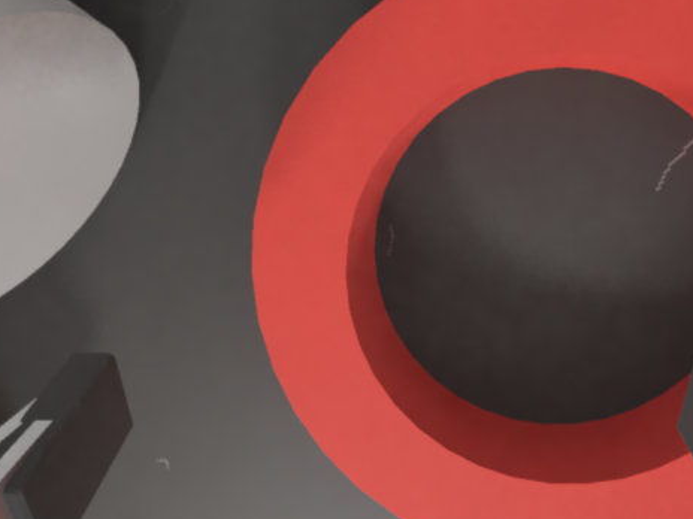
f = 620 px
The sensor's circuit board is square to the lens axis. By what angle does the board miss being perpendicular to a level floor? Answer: 71°.
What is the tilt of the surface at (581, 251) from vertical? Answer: 90°.
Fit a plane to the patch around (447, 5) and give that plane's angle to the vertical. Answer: 90°.
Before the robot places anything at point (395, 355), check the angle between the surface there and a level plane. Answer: 90°.
